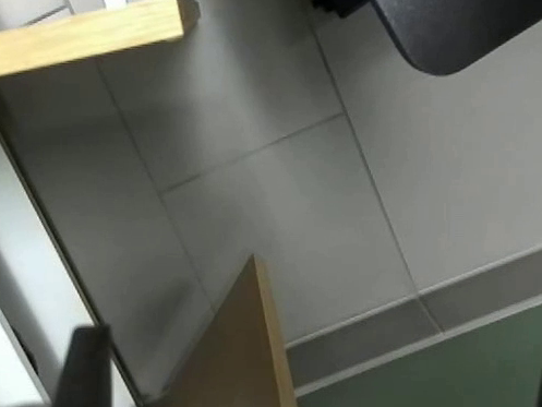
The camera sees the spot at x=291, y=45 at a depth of 118 centimeters.
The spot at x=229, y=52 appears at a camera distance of 118 centimeters.
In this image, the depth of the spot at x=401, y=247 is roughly 127 centimeters.
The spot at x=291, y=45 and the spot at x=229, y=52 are 9 centimeters apart.
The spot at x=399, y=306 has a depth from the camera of 127 centimeters.
